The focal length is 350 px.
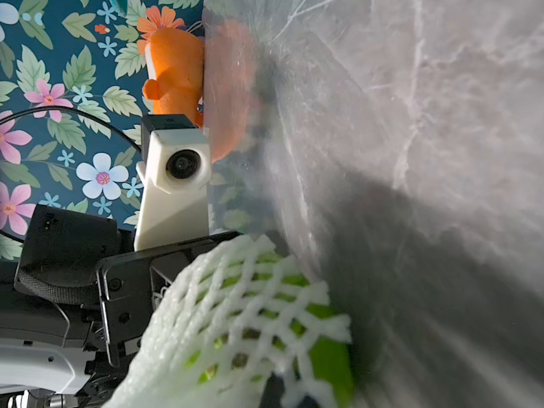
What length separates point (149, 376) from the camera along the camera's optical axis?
0.369 feet

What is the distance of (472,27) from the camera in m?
0.084

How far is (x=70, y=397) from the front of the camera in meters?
0.364

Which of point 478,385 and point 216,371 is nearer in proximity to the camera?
point 478,385

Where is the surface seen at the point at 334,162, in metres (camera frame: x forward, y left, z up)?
(0.152, -0.028, 0.017)

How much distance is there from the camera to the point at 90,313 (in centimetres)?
30.5

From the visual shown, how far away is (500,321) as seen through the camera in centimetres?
7.8

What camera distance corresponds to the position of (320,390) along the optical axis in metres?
0.091

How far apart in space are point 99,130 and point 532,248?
2.382 feet

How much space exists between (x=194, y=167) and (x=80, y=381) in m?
0.262

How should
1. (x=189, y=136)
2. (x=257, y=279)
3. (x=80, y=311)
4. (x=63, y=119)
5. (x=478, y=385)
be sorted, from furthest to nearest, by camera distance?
(x=63, y=119) > (x=80, y=311) > (x=189, y=136) > (x=257, y=279) > (x=478, y=385)

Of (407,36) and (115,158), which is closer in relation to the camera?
(407,36)

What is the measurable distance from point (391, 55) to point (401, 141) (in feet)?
0.092

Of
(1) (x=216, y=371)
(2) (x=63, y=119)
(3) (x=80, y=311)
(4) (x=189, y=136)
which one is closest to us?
(1) (x=216, y=371)

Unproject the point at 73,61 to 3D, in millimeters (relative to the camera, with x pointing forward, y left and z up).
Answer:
(623, 356, 240)

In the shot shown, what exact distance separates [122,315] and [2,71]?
590 mm

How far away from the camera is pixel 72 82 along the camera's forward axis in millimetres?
633

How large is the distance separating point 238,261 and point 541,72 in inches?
4.07

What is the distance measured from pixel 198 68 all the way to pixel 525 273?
60.7 cm

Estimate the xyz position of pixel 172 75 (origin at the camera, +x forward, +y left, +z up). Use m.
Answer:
(0.580, 0.166, 0.202)

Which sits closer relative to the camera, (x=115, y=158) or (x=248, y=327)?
(x=248, y=327)

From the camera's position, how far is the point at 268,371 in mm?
102

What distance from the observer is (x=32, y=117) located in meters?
0.628
